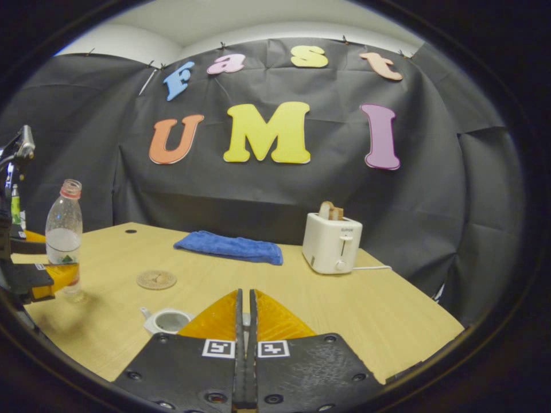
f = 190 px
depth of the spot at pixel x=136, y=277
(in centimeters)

29.4cm

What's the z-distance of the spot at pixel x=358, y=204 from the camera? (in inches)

25.6in

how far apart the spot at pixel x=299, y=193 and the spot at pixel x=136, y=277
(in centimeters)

60.4cm

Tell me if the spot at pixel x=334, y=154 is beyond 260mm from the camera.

Yes

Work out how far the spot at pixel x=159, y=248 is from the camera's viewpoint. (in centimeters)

49.6cm

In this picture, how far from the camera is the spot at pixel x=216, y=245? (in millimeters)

566mm

